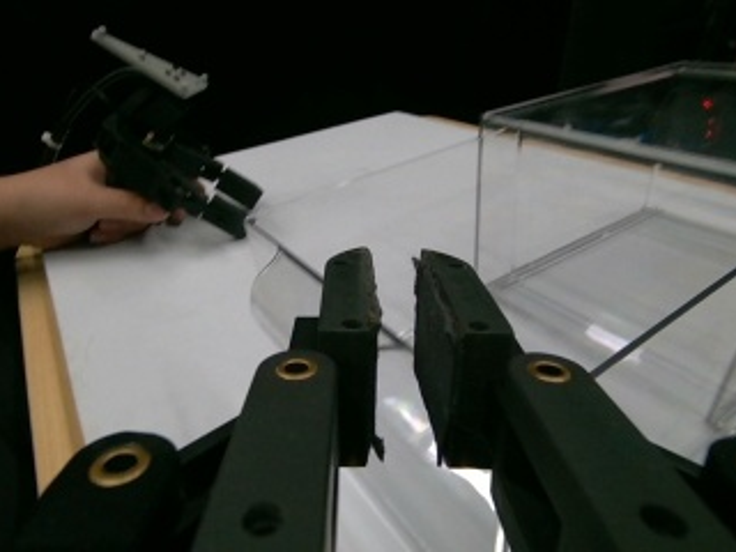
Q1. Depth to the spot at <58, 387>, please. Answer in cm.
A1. 29.9cm, roughly.

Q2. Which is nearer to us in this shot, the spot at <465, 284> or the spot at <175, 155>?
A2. The spot at <465, 284>.

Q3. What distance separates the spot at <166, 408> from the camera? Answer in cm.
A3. I'd say 25.5cm.

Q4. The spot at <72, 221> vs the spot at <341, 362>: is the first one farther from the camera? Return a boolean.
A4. true

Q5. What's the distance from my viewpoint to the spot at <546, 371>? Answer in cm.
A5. The depth is 7.4cm.

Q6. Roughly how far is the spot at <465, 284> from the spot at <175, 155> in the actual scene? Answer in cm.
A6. I'd say 39.3cm.

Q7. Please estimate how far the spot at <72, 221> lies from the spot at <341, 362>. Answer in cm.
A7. Roughly 39.6cm in a straight line.

